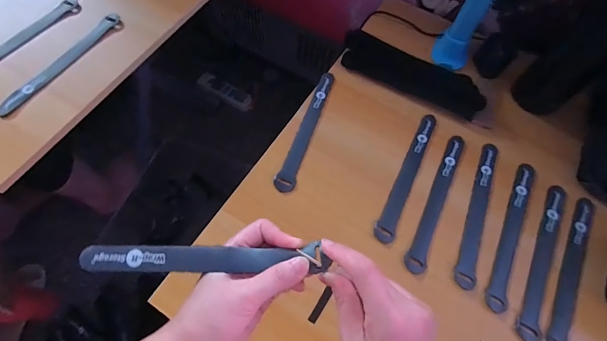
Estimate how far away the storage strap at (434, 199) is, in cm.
41.9
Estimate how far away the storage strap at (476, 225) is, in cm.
41.5
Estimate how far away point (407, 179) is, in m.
0.432
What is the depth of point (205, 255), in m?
0.269
